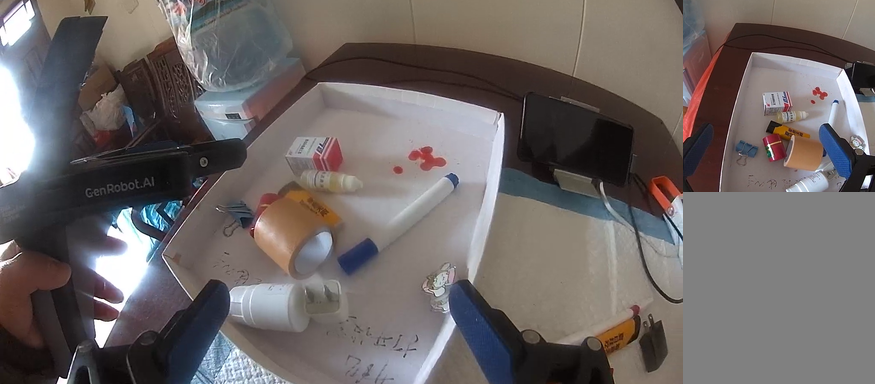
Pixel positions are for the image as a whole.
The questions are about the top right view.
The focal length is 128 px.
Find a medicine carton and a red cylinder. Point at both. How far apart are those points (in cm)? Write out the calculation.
Medicine carton: at (777, 103), depth ≈ 21.8 cm
Red cylinder: at (774, 150), depth ≈ 17.3 cm
Difference in the image plane ≈ 6.7 cm
Depth difference = 21.8 - 17.3 = 4.5 cm
Total distance = sqrt(difference in the image plane^2 + depth difference^2) = sqrt(6.7^2 + 4.5^2) = 8.1 cm
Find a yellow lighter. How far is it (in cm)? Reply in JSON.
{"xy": [787, 131], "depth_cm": 20.7}
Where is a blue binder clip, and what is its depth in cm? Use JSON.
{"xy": [746, 148], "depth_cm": 19.0}
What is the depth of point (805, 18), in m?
0.504
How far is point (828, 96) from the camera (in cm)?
28.2
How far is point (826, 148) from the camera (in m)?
0.087
